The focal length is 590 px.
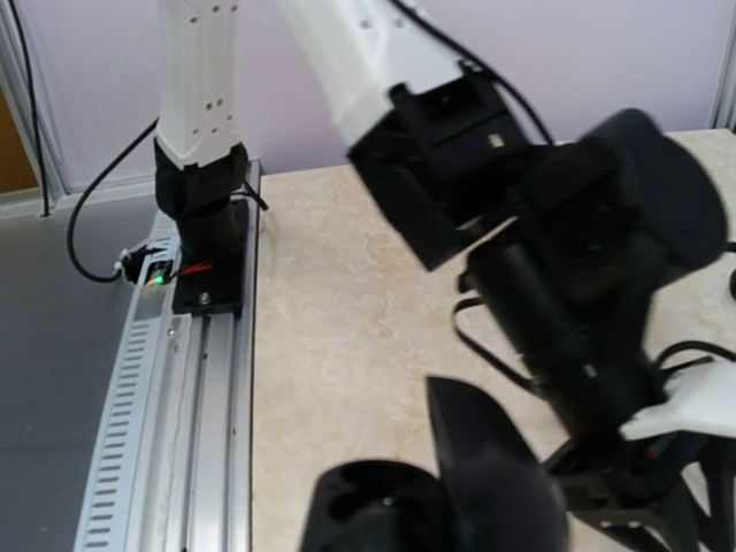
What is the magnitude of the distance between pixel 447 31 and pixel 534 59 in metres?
0.13

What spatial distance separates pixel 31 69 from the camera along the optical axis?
26.84 inches

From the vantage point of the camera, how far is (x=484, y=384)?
46.5 cm

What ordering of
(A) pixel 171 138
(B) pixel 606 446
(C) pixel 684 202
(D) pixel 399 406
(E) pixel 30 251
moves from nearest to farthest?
(C) pixel 684 202
(B) pixel 606 446
(D) pixel 399 406
(A) pixel 171 138
(E) pixel 30 251

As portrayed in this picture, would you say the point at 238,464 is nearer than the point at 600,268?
No

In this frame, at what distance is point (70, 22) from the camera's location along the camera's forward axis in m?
0.66

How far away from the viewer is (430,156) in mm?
267

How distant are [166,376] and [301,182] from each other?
344 mm

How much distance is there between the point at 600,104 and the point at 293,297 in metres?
0.57

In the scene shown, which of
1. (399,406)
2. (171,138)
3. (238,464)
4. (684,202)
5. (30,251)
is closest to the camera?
(684,202)

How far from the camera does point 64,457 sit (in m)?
0.43

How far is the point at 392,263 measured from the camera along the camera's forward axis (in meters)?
0.60

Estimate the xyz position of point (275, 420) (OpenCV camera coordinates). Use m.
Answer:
(-0.069, 0.114, 0.454)

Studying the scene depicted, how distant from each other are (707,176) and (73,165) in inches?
31.31

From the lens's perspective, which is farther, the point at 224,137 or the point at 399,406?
the point at 224,137

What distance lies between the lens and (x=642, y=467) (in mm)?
242

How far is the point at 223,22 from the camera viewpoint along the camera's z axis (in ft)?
1.33

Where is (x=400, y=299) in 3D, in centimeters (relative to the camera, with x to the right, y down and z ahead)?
(3.7, 2.2, 55.6)

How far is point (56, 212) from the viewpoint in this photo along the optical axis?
74.7 centimetres

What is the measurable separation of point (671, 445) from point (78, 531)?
1.270ft

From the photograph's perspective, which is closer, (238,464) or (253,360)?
(238,464)

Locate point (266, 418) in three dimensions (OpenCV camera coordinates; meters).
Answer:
(-0.076, 0.113, 0.457)

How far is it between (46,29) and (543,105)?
687mm
